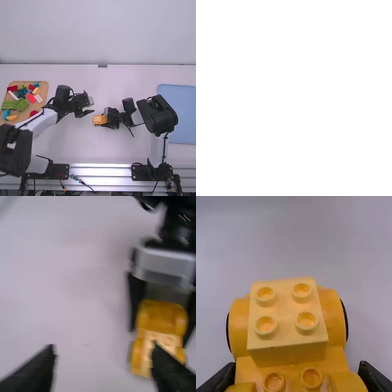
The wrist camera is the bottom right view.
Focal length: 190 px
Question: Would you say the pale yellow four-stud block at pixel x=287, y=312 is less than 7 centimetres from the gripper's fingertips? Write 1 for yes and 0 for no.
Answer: 1

